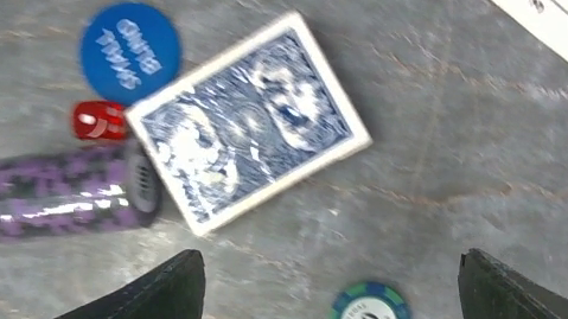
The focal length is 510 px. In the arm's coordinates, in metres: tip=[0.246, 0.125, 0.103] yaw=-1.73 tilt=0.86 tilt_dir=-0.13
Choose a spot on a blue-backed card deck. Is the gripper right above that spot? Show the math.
Blue-backed card deck: at (249, 122)
Where the gripper would land: (340, 229)
Error right in the picture ≈ -0.040 m
Error up in the picture ≈ 0.048 m
Picture right, in the arm's axes = (cos(yaw), sin(yaw)) = (cos(-1.73), sin(-1.73)) = (-0.159, -0.987)
Picture up, in the arm's axes = (-sin(yaw), cos(yaw)) = (0.987, -0.159)
Move = error right * picture right + error up * picture up = -0.040 * (-0.159, -0.987) + 0.048 * (0.987, -0.159) = (0.054, 0.032) m
Target = tip + move = (0.246, 0.125) + (0.054, 0.032) = (0.300, 0.157) m
Length of the move = sqrt(0.054^2 + 0.032^2) = 0.063 m
Lined up (within 0.02 m)? 0.063 >= 0.02, so no
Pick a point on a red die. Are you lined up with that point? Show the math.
Red die: at (100, 122)
Where the gripper would land: (340, 229)
Error right in the picture ≈ -0.109 m
Error up in the picture ≈ 0.049 m
Picture right, in the arm's axes = (cos(yaw), sin(yaw)) = (cos(-1.73), sin(-1.73)) = (-0.159, -0.987)
Picture up, in the arm's axes = (-sin(yaw), cos(yaw)) = (0.987, -0.159)
Move = error right * picture right + error up * picture up = -0.109 * (-0.159, -0.987) + 0.049 * (0.987, -0.159) = (0.066, 0.100) m
Target = tip + move = (0.246, 0.125) + (0.066, 0.100) = (0.312, 0.225) m
Length of the move = sqrt(0.066^2 + 0.100^2) = 0.120 m
Lined up (within 0.02 m)? 0.120 >= 0.02, so no
